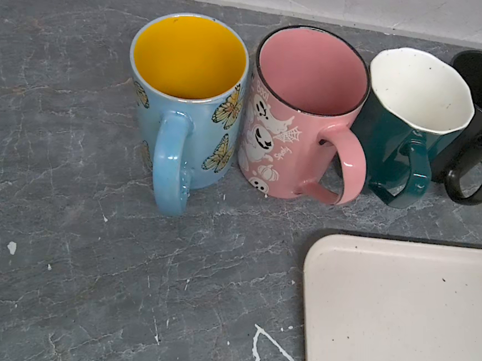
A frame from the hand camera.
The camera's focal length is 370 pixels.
- In a left-right mirrored copy of the photo, which side of the pink mug at (309,92) is the blue butterfly mug at (187,52) on, left or right?
- Right
- If something were placed exactly halfway between the handle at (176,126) and the pink mug at (309,92), would it appear to the left of the handle?
- No
